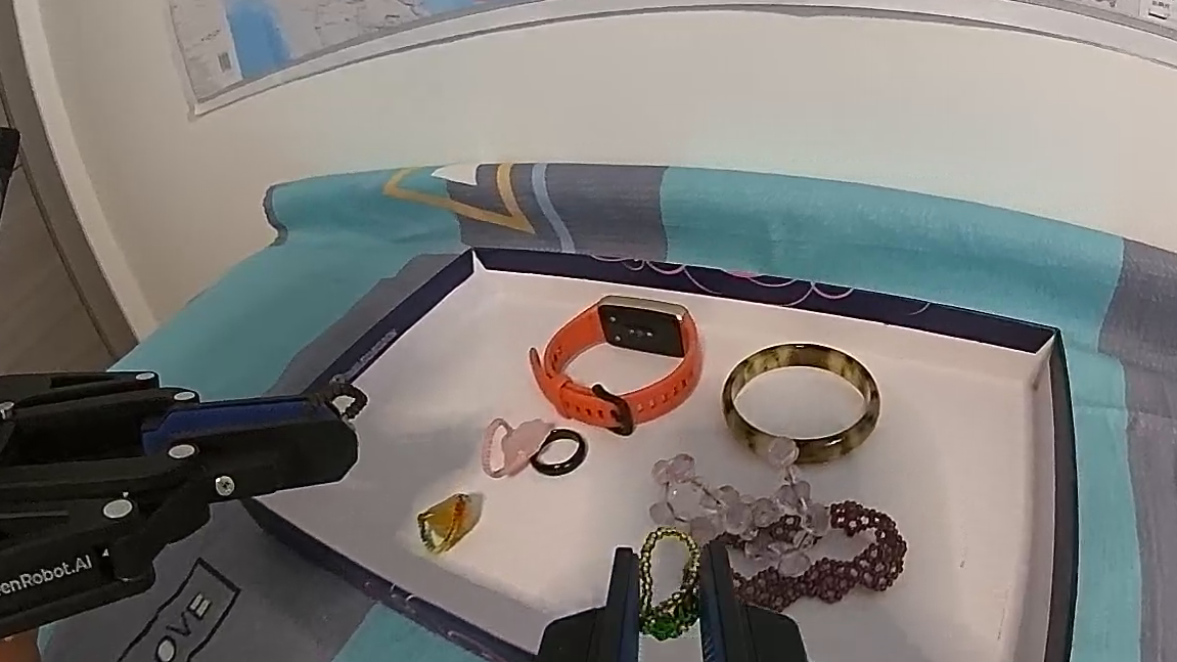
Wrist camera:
- Is the orange watch small enough across to fit a 5cm opening? Reply YES or NO.
- NO.
- Tell me how far into the scene the orange watch sits, measured from the camera. Measure in cm. Roughly is fine.
- About 28cm.
